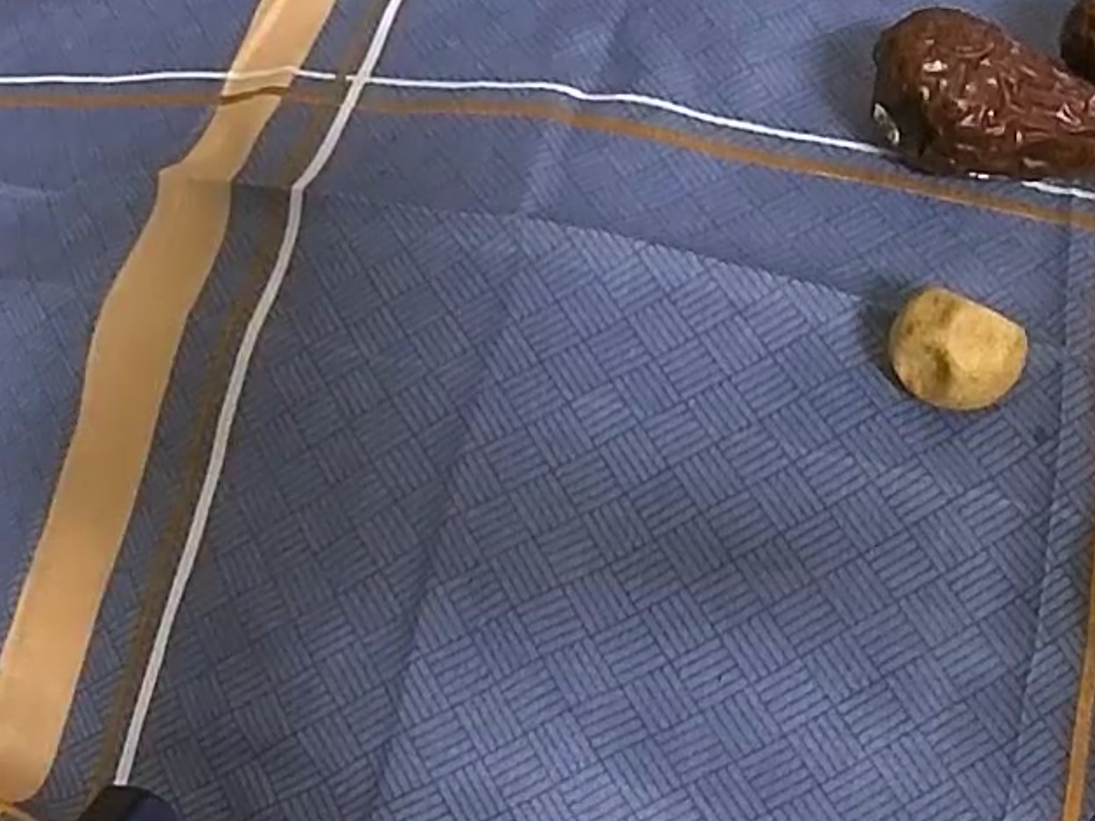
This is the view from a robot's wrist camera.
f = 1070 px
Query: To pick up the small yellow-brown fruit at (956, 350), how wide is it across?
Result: 26 mm.
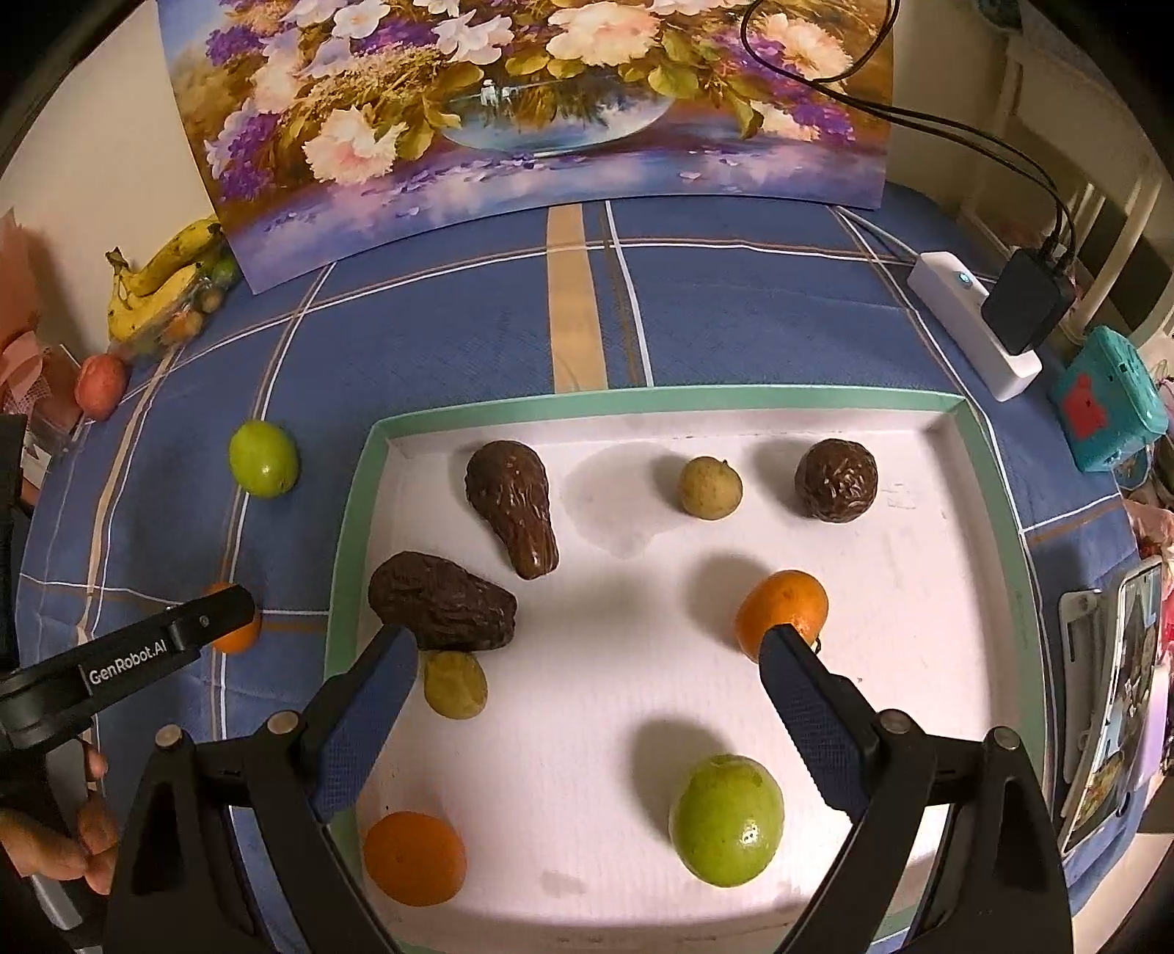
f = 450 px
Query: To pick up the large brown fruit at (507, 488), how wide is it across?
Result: 26 mm.
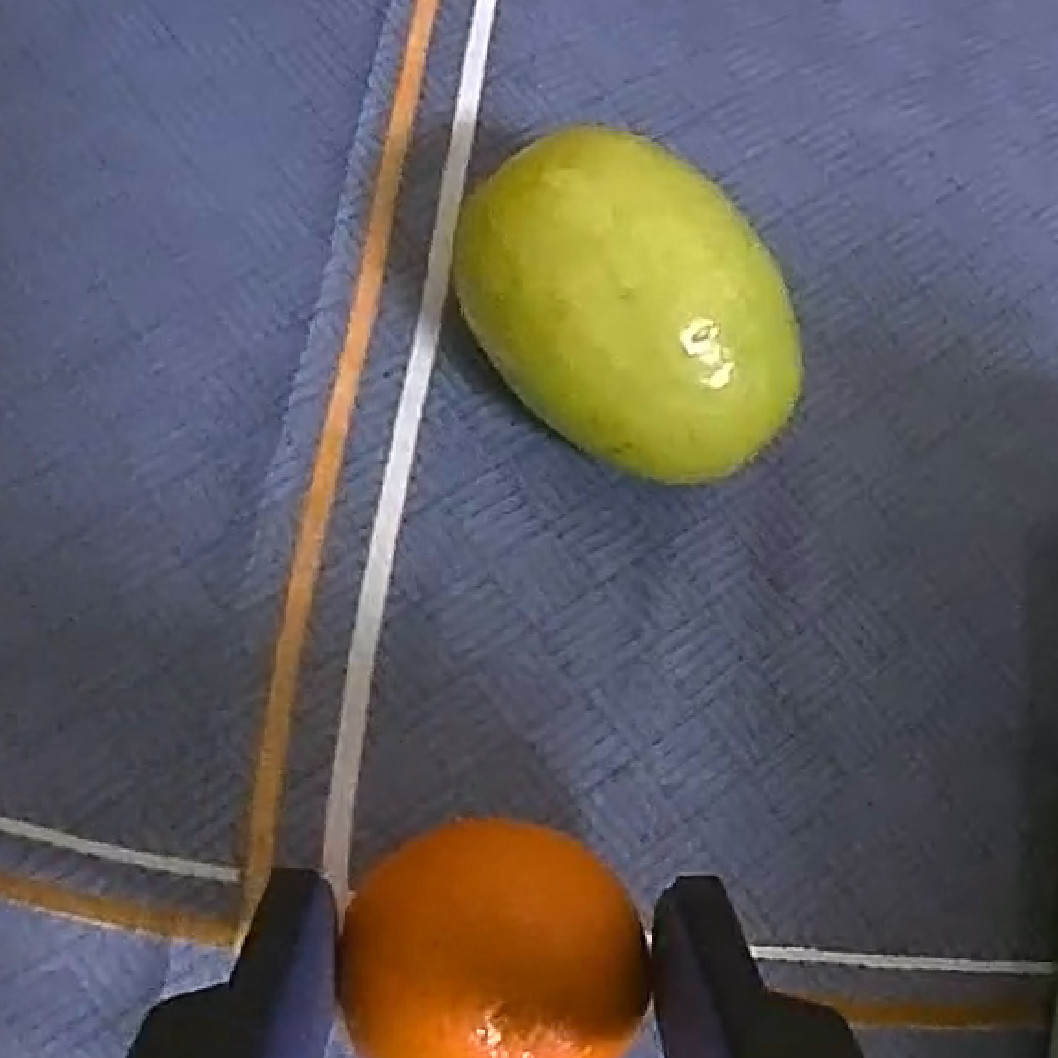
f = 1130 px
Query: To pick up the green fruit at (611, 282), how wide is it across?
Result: 48 mm.
